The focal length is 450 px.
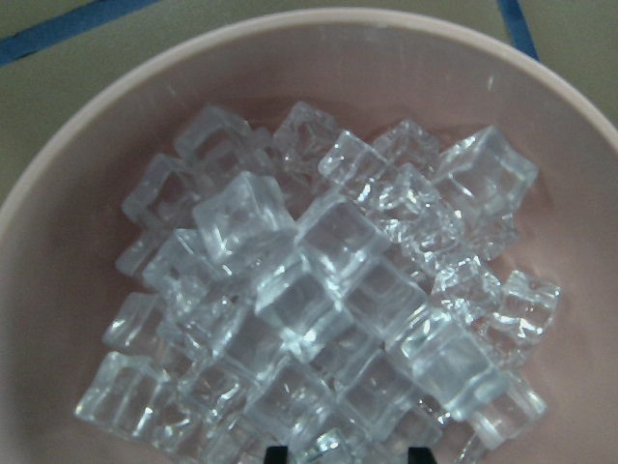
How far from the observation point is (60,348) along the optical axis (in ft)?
0.466

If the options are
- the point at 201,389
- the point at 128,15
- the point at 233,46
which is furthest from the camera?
the point at 128,15

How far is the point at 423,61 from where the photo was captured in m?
0.125

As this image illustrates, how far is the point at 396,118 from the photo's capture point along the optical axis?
160 millimetres

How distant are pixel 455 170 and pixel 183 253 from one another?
9.6 cm

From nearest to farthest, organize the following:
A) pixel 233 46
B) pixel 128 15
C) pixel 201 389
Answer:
pixel 233 46 < pixel 201 389 < pixel 128 15

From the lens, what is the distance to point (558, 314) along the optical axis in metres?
0.170

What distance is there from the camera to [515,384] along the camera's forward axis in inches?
6.88

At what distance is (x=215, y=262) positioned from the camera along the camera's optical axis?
143 mm

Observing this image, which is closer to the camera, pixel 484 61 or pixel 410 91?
pixel 484 61

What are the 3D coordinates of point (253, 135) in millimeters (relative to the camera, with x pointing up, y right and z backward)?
(32, -19, -152)

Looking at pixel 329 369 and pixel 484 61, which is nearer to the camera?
pixel 484 61

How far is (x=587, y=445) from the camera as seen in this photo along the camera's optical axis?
0.157 metres

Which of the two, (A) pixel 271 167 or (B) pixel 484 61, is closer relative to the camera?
(B) pixel 484 61

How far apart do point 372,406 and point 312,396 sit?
22 millimetres

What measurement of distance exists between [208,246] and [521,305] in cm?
11.8

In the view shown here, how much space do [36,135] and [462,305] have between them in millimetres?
191

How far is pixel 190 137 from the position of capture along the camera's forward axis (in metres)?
0.143

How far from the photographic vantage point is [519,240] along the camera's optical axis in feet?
0.563

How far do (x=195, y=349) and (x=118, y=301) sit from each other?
3.5cm

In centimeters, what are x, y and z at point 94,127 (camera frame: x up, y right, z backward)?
(2.5, -5.3, -11.0)

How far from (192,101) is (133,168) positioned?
0.098 ft

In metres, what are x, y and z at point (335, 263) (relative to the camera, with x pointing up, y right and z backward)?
(-0.011, 0.009, -0.150)
